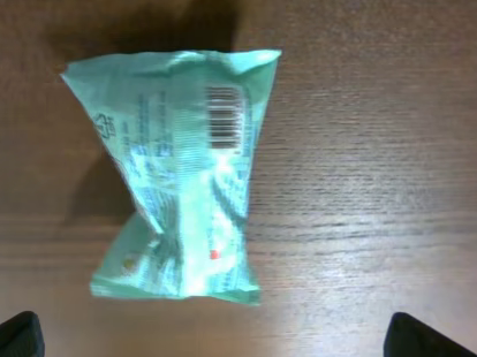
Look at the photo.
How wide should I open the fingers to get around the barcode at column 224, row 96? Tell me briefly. My estimate is 0.5 inches.
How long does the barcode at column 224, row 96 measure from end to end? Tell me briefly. My estimate is 0.8 inches.
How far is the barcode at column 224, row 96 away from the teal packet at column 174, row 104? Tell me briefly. Around 0.7 inches, point to point.
